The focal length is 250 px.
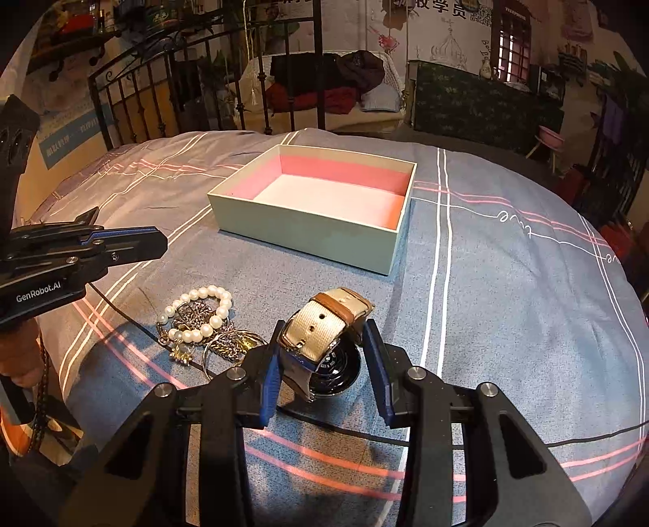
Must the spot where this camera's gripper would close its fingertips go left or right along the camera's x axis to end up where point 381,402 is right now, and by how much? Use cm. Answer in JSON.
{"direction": "right", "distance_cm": 1.8}

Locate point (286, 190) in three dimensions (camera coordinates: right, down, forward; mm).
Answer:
(-50, -97, 328)

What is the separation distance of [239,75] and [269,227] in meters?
2.301

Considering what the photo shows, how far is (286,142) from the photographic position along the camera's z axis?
1.558 ft

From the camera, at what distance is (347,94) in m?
1.307

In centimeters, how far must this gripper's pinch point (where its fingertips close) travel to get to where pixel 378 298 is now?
8.3

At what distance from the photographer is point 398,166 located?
28.5 cm

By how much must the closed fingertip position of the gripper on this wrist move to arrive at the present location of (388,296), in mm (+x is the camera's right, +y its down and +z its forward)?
(52, -7, 70)

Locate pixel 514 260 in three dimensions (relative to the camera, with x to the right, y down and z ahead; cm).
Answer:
(21.1, -0.1, 21.7)

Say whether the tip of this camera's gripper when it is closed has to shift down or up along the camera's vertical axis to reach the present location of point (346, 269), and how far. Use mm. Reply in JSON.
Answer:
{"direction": "up", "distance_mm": 29}

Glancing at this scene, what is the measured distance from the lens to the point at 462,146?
6.163ft

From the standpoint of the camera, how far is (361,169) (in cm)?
31.0

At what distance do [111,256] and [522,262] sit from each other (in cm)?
36.0

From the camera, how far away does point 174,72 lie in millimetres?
962

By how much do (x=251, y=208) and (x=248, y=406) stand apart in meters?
0.193

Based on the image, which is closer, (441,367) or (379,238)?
(441,367)

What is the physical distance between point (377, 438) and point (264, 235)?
0.673 feet

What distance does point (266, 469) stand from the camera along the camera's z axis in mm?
101

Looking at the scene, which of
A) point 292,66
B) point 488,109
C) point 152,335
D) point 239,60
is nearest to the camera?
point 152,335

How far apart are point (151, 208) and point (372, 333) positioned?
404mm

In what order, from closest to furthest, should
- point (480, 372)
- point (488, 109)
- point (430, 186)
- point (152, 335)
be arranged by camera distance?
1. point (480, 372)
2. point (152, 335)
3. point (430, 186)
4. point (488, 109)

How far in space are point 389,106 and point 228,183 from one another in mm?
1406

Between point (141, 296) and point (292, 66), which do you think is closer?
point (141, 296)

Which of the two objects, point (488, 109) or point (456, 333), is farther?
point (488, 109)

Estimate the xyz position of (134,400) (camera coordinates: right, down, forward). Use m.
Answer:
(-0.140, 0.103, 0.123)

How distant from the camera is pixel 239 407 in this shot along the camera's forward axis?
64 millimetres

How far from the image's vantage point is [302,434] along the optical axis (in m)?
0.121
